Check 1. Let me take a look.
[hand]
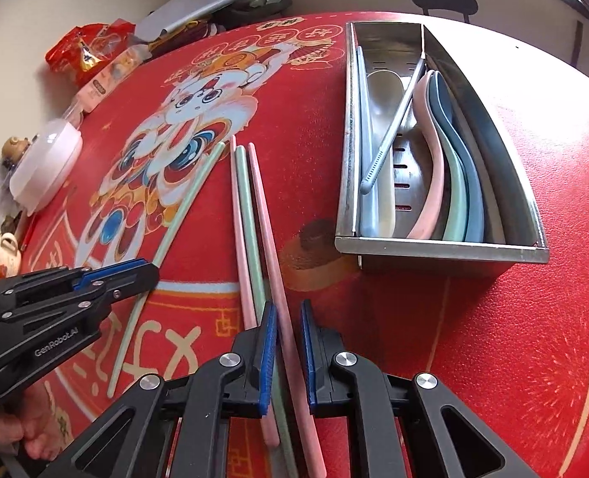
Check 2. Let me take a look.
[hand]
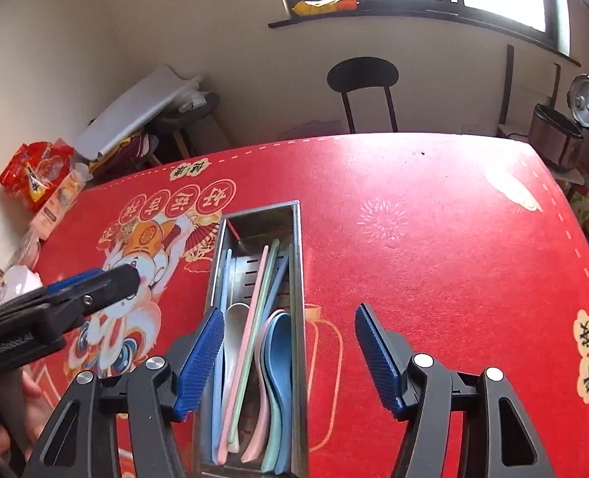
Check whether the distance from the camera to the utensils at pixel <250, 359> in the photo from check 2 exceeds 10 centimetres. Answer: yes
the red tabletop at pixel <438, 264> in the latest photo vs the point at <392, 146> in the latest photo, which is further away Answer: the point at <392, 146> in the latest photo
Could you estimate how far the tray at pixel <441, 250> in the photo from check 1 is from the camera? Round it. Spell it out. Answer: eight centimetres
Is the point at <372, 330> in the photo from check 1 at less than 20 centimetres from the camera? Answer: yes
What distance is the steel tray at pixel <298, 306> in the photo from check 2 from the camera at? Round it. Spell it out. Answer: twenty-one centimetres
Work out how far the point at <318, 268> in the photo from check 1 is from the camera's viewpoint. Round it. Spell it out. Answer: fourteen centimetres
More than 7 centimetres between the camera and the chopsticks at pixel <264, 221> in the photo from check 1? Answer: yes
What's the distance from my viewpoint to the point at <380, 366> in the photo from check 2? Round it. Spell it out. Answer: eight centimetres
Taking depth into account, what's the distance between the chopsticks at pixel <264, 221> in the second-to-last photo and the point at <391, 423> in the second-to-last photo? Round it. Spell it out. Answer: thirteen centimetres
